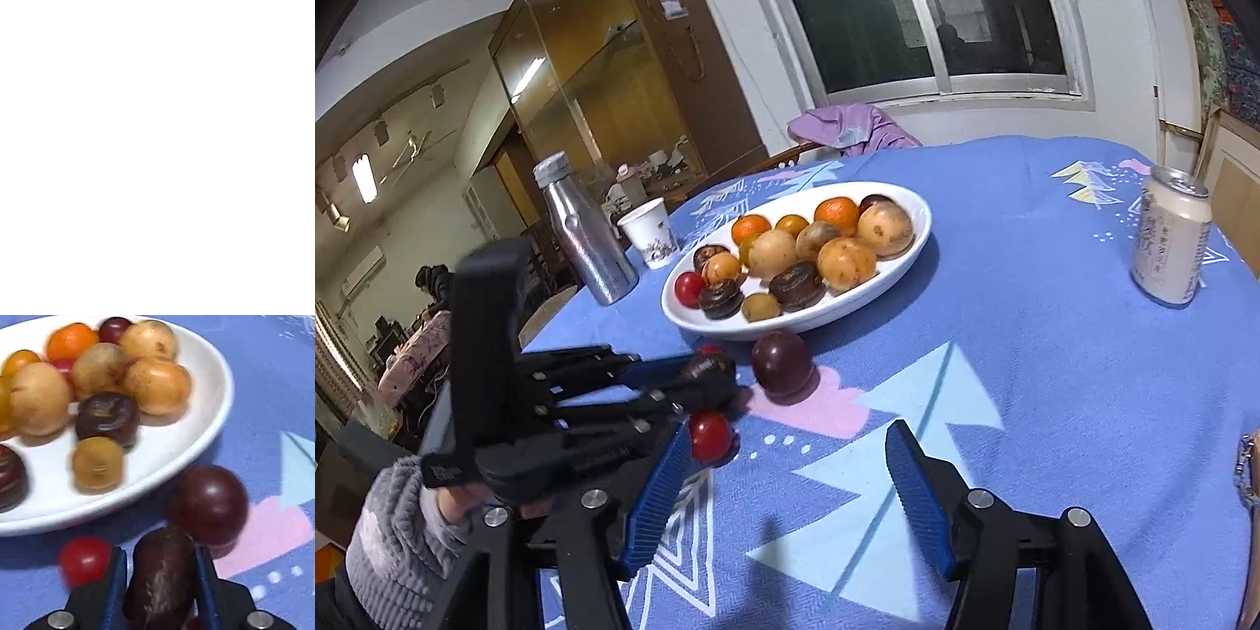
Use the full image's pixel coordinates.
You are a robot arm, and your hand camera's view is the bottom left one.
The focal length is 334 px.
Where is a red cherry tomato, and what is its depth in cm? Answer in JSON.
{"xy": [83, 559], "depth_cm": 13.0}
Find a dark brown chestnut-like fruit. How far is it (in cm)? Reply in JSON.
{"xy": [161, 586], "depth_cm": 10.3}
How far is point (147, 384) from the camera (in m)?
0.193
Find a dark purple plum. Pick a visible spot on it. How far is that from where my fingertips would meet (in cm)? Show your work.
Where the fingertips would meet: pixel (158, 562), depth ≈ 13.1 cm
Dark purple plum: pixel (209, 504), depth ≈ 14.0 cm
Forward = object depth - fingertip depth = 14.0 - 13.1 = 0.9 cm
Right of the fingertips ≈ 2.2 cm
Down from the fingertips ≈ -2.3 cm
Straight-line distance = √(forward² + right² + down²) = √(0.9² + 2.2² + (-2.3)²) = 3.3 cm
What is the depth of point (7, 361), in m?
0.220
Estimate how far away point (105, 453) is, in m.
0.162
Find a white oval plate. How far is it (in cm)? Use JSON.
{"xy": [202, 438], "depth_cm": 16.1}
